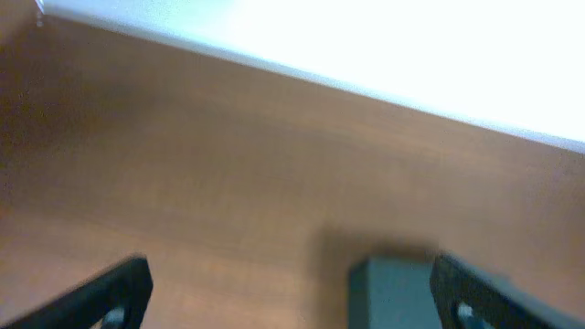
Prompt: What's the camera depth reading for point (533, 98)? Roughly is fine.
Response: approx. 0.62 metres

Prompt: Is it point (443, 235) or point (458, 313) that's farther from the camera?
Response: point (443, 235)

Prompt: Checking: how far is point (430, 16) from my camera right now? Roughly is fine.
Response: approx. 0.52 metres

Prompt: i need the depth for point (270, 130)
Roughly is fine.
Response: approx. 0.58 metres

